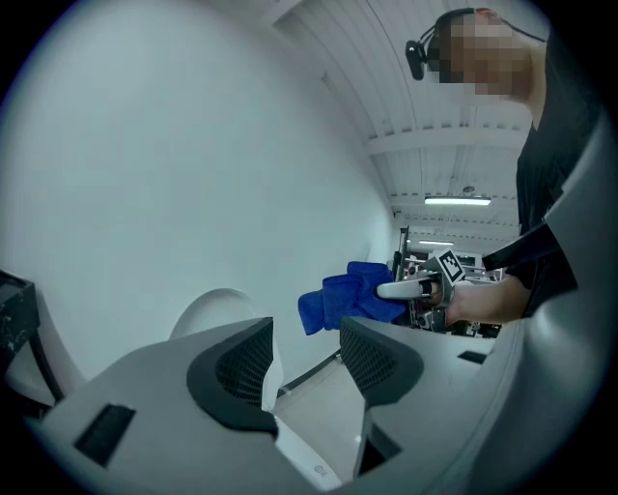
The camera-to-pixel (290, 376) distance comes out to 80.0 centimeters.
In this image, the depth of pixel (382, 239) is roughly 240.2 centimeters.
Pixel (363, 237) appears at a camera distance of 158.0 centimeters.
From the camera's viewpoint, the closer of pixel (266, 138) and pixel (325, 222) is pixel (266, 138).
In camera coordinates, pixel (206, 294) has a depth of 35.1 centimeters.
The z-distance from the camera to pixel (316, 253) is 91.0 centimeters.
